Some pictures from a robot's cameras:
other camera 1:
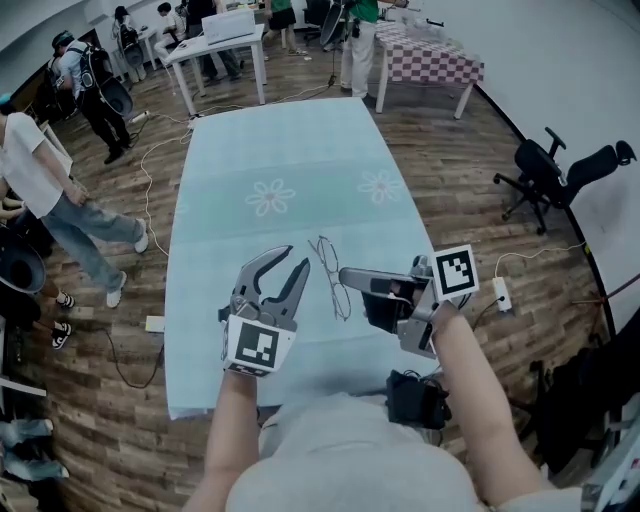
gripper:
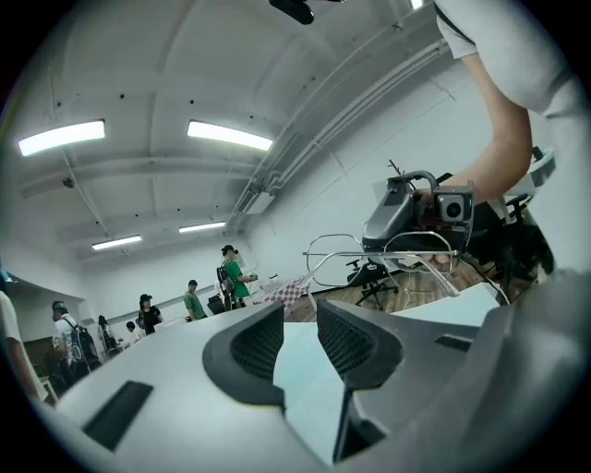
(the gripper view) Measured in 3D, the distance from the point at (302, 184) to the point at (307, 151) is 0.9 m.
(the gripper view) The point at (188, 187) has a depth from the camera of 2.6 m.
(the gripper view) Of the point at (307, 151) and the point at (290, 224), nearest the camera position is the point at (307, 151).
